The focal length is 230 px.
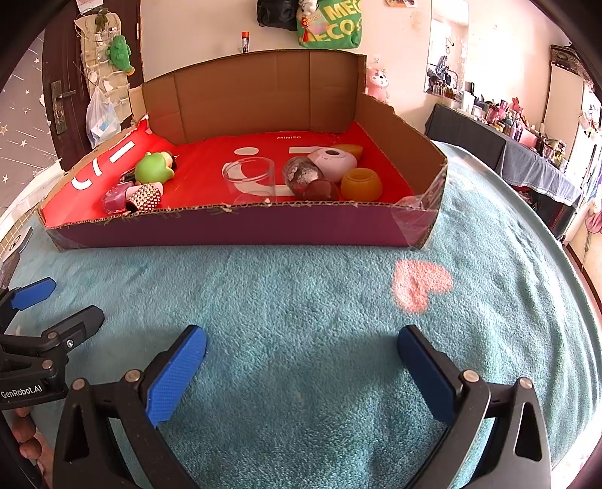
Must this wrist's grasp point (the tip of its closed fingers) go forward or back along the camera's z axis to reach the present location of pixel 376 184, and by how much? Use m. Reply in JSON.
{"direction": "forward", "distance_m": 0.044}

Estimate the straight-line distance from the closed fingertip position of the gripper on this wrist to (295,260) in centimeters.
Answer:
4.1

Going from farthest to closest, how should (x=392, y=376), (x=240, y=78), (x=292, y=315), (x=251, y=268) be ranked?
1. (x=240, y=78)
2. (x=251, y=268)
3. (x=292, y=315)
4. (x=392, y=376)

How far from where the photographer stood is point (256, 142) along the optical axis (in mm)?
292

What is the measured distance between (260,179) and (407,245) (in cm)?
14.4

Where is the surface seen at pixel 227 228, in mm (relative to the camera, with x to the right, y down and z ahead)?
(-45, -20, 133)

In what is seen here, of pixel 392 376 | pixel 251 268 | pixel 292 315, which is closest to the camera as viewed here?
pixel 392 376

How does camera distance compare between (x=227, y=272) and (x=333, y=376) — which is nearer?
(x=333, y=376)

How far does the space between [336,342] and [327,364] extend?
0.040 ft

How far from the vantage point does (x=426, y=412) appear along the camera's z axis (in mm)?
79

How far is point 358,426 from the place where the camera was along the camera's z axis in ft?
0.258

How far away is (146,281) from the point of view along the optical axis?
5.15 inches

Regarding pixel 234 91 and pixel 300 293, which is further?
pixel 234 91

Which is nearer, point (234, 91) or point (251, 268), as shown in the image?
point (251, 268)

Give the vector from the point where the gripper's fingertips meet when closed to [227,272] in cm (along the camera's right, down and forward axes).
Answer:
(-4.7, -3.0, 0.8)

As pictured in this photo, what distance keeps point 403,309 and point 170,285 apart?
0.142m

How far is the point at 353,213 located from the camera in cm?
11.9

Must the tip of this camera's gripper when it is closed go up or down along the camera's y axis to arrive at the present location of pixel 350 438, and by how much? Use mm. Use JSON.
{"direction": "down", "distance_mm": 38}

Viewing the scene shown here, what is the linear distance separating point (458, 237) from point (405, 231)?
0.073 m

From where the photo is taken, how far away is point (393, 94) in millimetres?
1019

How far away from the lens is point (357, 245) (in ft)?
0.507

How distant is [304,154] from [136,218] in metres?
0.210

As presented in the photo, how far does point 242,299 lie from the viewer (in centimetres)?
12.5

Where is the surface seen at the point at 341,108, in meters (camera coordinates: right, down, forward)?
(0.058, -0.228, 0.285)

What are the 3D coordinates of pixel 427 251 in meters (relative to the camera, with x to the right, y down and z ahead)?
(0.092, -0.007, 0.150)

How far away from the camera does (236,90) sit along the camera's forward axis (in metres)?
0.264

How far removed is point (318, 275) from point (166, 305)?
0.094m
